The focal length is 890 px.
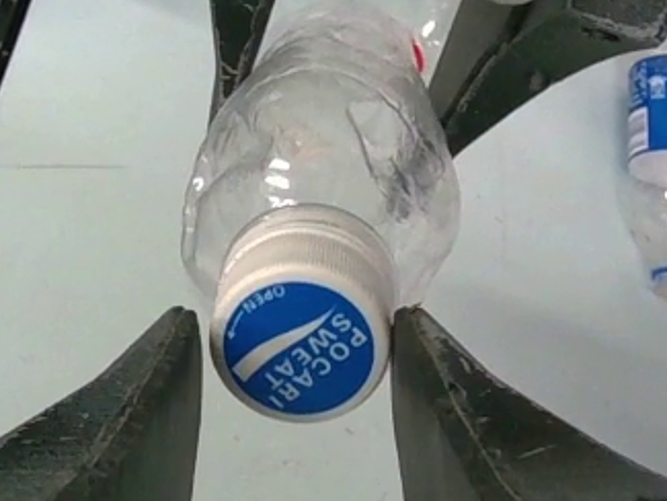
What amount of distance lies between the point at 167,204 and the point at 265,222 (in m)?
0.322

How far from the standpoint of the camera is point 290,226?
14.8cm

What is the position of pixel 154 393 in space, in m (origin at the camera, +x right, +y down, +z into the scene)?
(-0.021, 0.017, 0.105)

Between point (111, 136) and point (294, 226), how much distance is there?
0.339 meters

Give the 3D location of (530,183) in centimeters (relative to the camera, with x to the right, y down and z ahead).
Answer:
(12.8, -4.4, 58.3)

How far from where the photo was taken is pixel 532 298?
55.2 centimetres

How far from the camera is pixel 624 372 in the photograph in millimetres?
563

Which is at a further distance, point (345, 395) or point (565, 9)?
point (565, 9)

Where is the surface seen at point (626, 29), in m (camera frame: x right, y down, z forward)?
(0.055, -0.042, 0.166)

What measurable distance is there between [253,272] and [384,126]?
0.055 m

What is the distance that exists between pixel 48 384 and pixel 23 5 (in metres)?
0.210

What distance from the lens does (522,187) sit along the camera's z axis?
58.0cm

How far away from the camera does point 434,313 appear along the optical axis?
1.693 feet

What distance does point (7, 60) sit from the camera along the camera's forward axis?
1.490ft

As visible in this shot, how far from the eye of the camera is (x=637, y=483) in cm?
7.9

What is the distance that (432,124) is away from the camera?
0.200 m

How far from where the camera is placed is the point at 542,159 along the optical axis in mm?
596

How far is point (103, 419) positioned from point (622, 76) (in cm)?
63.0

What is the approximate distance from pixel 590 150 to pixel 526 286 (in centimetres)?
12.7
